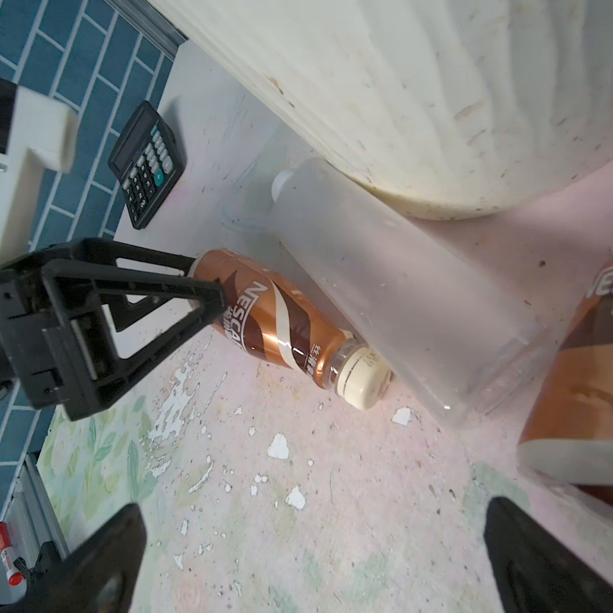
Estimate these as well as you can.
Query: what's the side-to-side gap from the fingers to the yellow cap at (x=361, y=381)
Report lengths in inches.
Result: right 1.1
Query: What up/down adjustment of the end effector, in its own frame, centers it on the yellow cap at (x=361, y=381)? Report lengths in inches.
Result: down 0.9
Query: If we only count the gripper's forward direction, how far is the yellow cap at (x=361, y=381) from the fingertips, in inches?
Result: 3.5
